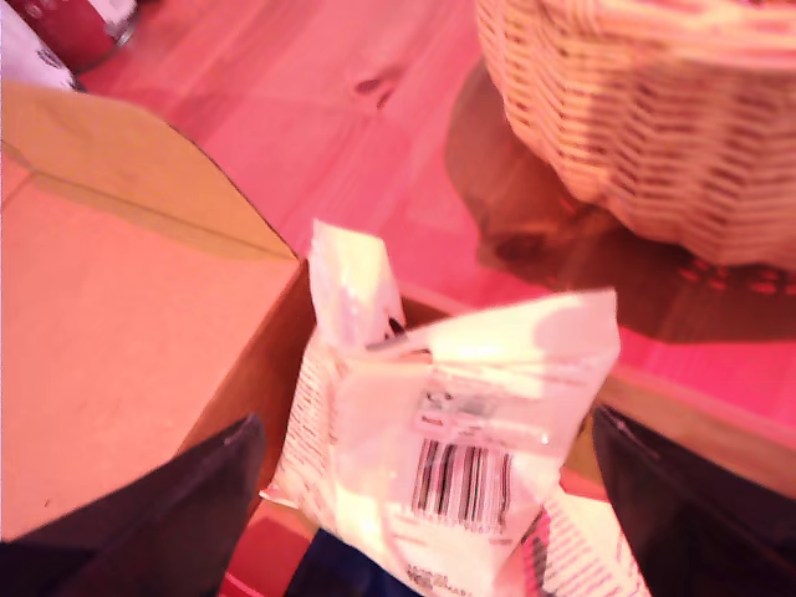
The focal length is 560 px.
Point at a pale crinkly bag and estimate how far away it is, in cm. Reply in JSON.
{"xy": [427, 459], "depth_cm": 16.3}
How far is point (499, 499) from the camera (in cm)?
16.5
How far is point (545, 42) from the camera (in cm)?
17.9
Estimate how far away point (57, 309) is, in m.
0.240
